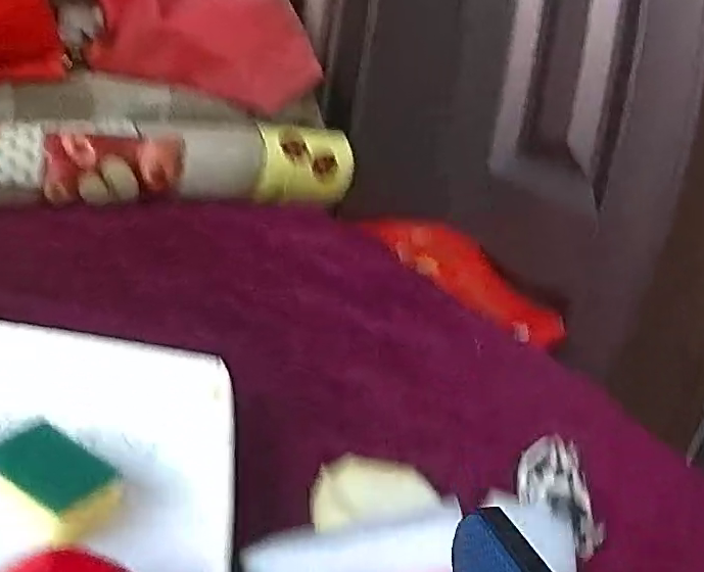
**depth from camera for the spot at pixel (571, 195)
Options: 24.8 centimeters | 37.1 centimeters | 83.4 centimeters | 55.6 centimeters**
83.4 centimeters

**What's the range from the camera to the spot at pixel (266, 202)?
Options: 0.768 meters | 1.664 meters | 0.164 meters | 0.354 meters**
0.768 meters

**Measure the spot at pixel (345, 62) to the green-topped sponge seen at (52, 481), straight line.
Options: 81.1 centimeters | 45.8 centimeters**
81.1 centimeters

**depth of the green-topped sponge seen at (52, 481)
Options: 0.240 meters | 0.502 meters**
0.240 meters

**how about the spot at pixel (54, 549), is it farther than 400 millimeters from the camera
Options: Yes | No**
No

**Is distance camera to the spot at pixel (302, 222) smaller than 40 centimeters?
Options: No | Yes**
No

